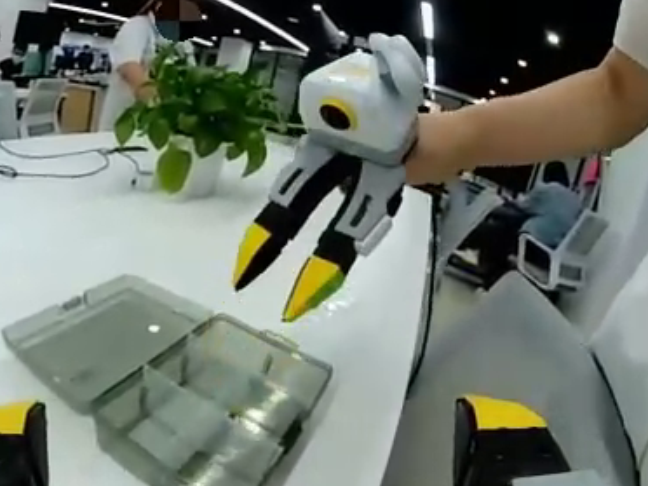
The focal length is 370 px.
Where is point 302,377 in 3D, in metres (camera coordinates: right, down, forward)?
(-0.016, 0.115, 0.302)

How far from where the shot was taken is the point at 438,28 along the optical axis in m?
4.31

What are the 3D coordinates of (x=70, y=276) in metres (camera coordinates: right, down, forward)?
(-0.291, 0.040, 0.352)

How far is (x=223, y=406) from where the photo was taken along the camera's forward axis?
27.3 centimetres

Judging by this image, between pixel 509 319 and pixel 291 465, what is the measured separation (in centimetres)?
24.8

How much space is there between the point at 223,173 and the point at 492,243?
2.35m

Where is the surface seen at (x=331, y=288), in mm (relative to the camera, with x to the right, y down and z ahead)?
(5, 29, 236)

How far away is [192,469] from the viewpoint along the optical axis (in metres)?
0.19

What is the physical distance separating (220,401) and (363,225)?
18.3cm

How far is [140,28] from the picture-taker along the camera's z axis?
49.69 inches

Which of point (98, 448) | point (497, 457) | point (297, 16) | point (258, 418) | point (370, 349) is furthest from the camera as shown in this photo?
point (297, 16)

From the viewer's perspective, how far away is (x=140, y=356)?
0.840 ft

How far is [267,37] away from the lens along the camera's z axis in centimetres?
515.4

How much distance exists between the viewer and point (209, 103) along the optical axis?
2.056ft

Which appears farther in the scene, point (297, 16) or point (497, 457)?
point (297, 16)

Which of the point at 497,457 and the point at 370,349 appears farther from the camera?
the point at 370,349

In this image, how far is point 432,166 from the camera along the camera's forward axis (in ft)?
0.93

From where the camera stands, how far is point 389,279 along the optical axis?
63.8 cm

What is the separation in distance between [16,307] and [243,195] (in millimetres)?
611

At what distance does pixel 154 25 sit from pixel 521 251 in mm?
2536

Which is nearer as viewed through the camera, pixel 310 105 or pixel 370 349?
pixel 310 105

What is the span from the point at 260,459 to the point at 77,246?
0.39 meters

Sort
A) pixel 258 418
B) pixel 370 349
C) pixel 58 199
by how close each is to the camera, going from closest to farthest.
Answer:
pixel 258 418
pixel 370 349
pixel 58 199
